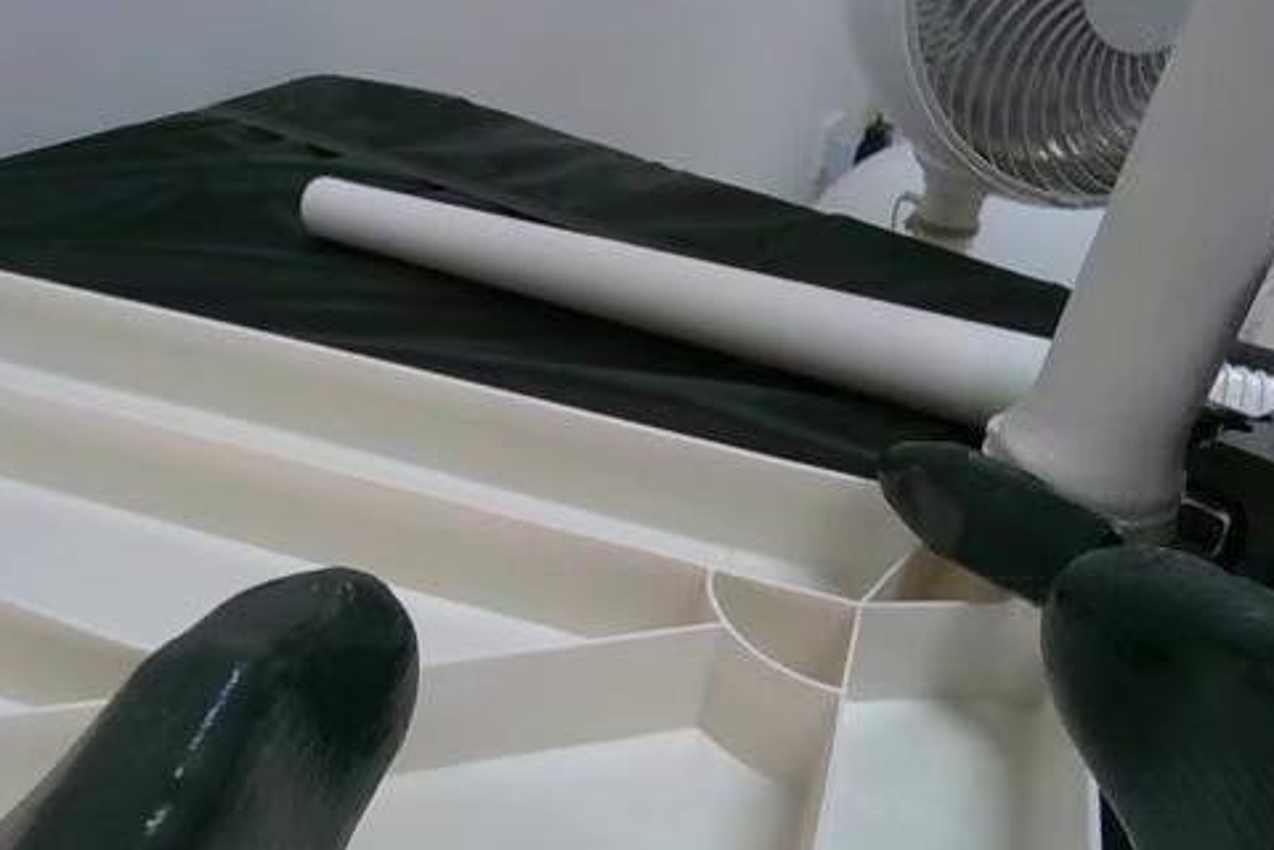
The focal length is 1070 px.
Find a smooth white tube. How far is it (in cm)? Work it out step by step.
Position in the image: (951, 367)
Opposite edges: (660, 331), (678, 257)
Size in pixels = √((678 − 660)² + (331 − 257)²) = 76 px
Physical size ≈ 2.9 cm
Depth = focal length × physical size ÷ size in pixels = 1070 × 2.9 ÷ 76 = 40.8 cm
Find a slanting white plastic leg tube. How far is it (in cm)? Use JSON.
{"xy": [1262, 155], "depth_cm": 21.4}
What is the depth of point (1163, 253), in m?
0.229
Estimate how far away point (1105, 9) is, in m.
0.588
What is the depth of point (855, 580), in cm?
29.1
